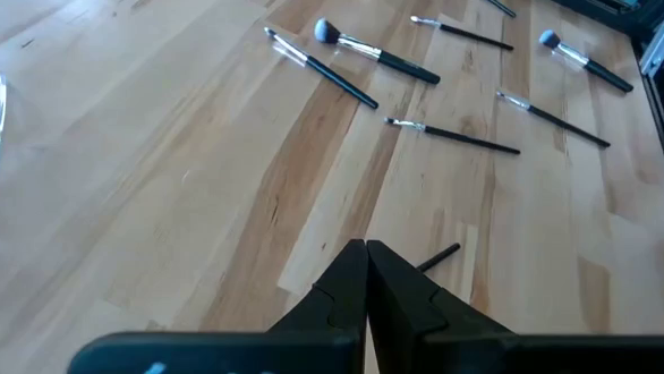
Need depth of the spot at pixel (x=270, y=175) from the camera. Report lengths in mm. No need to be exact. Answer: The spot at pixel (x=270, y=175) appears at a camera distance of 277 millimetres.
Compare the depth of the spot at pixel (x=152, y=314) and the spot at pixel (x=562, y=17); which is closer to the camera? Answer: Of the spot at pixel (x=152, y=314) and the spot at pixel (x=562, y=17), the lower depth value goes to the spot at pixel (x=152, y=314).
Can you tell how far the spot at pixel (x=607, y=28) is from the camera? Report lengths in mm. No need to be exact. Answer: Measured from the camera, the spot at pixel (x=607, y=28) is 597 millimetres away.
